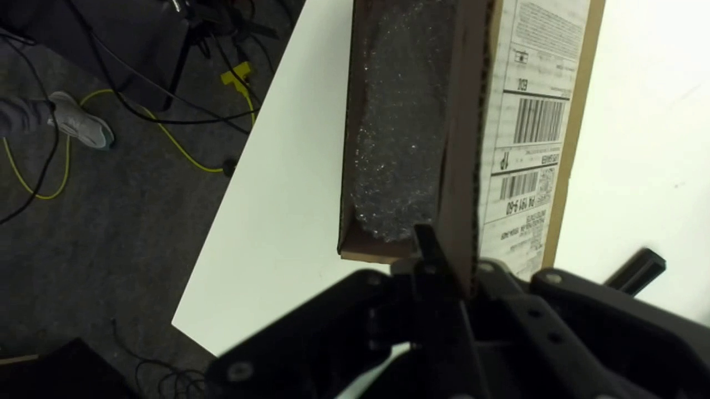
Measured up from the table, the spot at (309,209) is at 0 inches.
